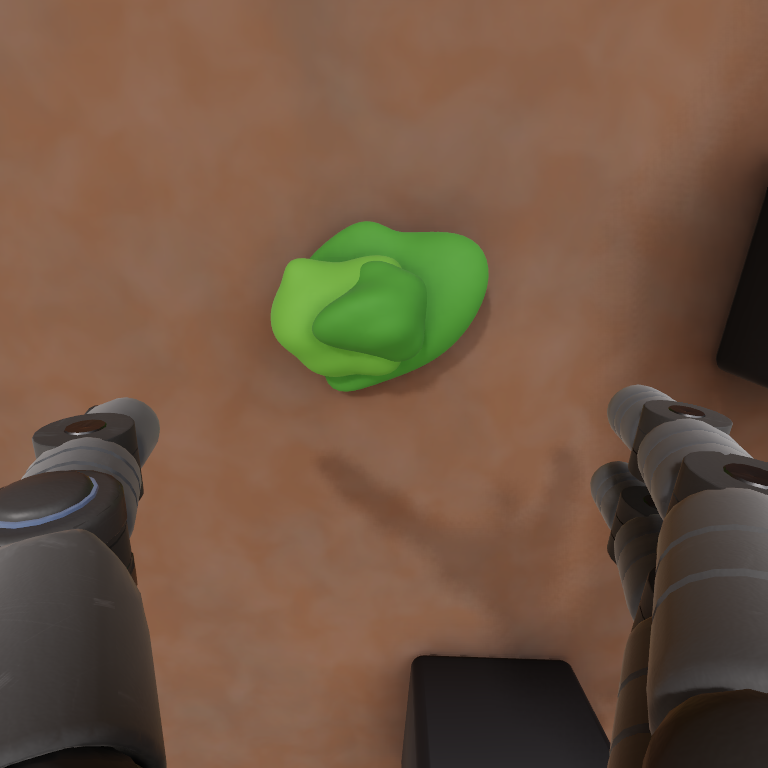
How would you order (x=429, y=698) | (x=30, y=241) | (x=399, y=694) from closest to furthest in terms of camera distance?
(x=30, y=241), (x=429, y=698), (x=399, y=694)

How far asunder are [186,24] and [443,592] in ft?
1.48

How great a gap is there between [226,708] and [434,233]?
0.48 meters

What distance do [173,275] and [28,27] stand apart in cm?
15.4

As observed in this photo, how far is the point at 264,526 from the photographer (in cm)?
35.0

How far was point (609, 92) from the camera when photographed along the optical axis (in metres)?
0.26

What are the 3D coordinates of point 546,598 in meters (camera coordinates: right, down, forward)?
(0.146, 0.193, 0.376)

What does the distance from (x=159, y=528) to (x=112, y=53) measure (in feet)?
1.10

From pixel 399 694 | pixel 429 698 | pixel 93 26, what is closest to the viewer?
pixel 93 26

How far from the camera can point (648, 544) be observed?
0.11m

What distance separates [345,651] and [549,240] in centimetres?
39.4

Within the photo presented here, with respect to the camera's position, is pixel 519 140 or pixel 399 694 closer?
pixel 519 140

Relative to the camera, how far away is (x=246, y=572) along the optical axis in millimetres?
364

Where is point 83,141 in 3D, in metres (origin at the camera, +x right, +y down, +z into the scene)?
(-0.189, -0.152, 0.263)

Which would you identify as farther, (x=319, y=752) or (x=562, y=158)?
(x=319, y=752)

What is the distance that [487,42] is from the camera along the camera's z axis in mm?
250

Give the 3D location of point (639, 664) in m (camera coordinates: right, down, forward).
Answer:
(0.049, 0.054, 0.081)

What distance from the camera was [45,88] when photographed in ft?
0.83

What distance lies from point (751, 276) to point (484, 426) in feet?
0.67

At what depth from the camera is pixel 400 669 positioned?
400 mm

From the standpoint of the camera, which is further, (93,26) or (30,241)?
(30,241)

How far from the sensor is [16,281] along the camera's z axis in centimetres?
28.8

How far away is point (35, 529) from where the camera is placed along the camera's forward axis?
0.248ft
